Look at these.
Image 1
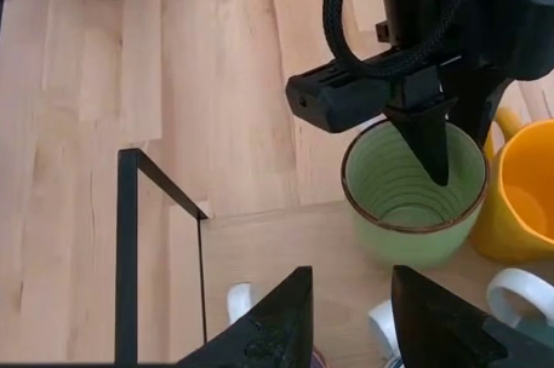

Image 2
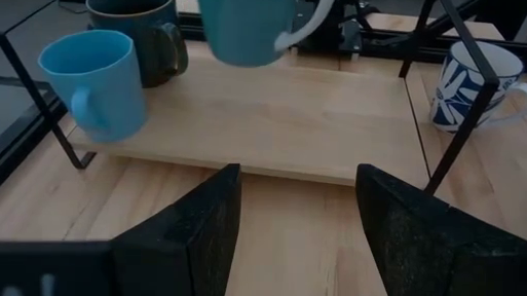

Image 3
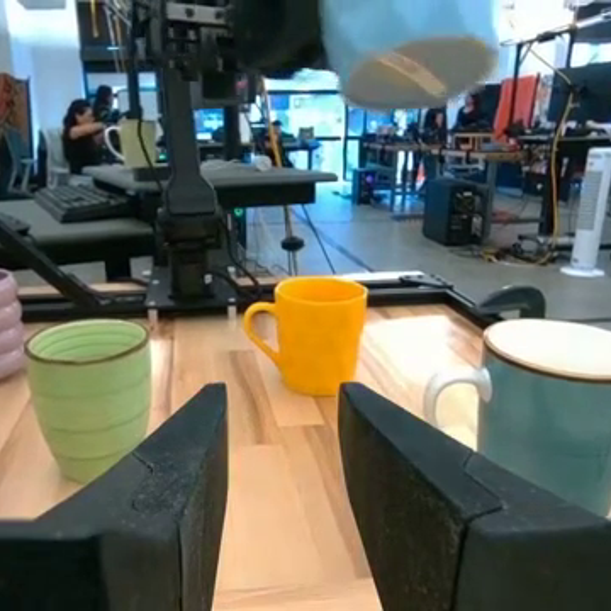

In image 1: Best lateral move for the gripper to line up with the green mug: right.
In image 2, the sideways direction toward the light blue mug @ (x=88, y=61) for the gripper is left.
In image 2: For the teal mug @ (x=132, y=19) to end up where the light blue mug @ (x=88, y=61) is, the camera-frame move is 5.1 cm to the left, 4.3 cm down and 0.8 cm forward.
